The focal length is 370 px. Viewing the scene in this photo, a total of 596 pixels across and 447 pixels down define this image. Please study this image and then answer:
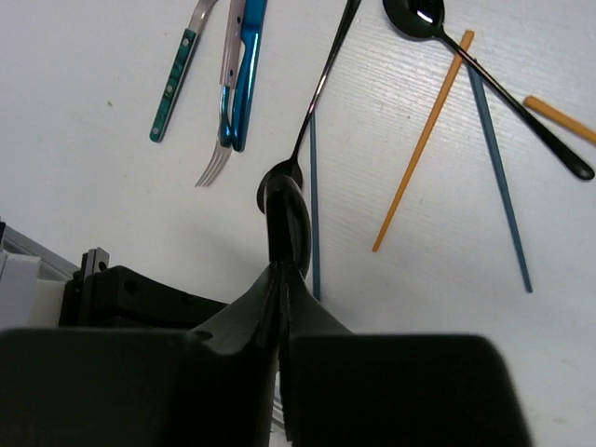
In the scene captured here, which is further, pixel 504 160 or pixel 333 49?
pixel 333 49

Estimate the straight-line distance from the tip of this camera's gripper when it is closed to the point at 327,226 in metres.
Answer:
0.193

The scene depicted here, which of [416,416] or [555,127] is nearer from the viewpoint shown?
[416,416]

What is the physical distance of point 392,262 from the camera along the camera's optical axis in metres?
0.324

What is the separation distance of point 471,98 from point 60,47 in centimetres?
43.5

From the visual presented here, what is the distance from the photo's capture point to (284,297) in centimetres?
10.3

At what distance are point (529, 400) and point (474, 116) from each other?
241 mm

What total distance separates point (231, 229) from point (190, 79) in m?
0.155

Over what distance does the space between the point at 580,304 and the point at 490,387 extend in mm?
325

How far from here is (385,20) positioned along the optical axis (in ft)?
0.963

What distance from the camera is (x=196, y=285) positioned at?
1.314ft

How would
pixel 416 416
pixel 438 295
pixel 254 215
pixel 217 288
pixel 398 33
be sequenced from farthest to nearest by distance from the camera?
pixel 217 288
pixel 254 215
pixel 438 295
pixel 398 33
pixel 416 416

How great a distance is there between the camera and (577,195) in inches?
10.61

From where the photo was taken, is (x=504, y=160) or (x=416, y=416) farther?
(x=504, y=160)

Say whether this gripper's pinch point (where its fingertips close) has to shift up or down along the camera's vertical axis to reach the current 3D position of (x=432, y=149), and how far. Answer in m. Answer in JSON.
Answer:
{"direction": "up", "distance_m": 0.082}

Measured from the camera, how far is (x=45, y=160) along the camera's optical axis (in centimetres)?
44.6

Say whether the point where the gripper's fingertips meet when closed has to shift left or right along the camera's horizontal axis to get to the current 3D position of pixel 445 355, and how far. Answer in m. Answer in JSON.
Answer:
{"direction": "right", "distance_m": 0.020}

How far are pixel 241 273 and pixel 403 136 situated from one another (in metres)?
0.205

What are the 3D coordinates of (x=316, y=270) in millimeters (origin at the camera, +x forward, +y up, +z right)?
(348, -39, 17)

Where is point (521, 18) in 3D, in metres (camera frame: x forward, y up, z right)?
(0.263, 0.154, 0.162)

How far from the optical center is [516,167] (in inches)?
11.01

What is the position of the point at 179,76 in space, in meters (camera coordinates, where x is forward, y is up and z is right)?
(0.354, 0.149, -0.116)

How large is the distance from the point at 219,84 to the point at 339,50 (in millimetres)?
119

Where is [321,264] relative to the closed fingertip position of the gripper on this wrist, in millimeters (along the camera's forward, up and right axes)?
(197, -17, 29)

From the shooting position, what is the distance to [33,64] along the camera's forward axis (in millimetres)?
426

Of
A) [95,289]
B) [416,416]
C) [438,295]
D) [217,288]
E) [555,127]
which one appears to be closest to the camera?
[416,416]

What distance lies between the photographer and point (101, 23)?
1.263 ft
